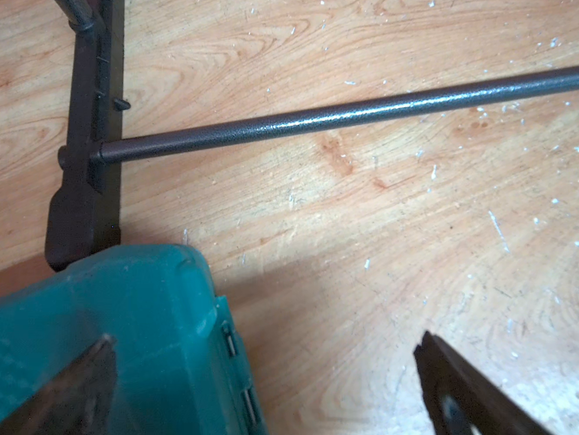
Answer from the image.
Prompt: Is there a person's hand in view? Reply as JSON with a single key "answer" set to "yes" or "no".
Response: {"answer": "no"}

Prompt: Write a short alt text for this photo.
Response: A teal plastic case and a black metal frame rest on a scuffed wood-look floor.

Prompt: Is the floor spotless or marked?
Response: The floor is marked with many small pale specks and scuffs.

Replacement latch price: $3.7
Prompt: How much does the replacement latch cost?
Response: The replacement latch costs $3.7.

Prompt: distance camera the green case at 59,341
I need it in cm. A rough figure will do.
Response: 11 cm.

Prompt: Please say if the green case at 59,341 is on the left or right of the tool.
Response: For the green case at 59,341, it's left.

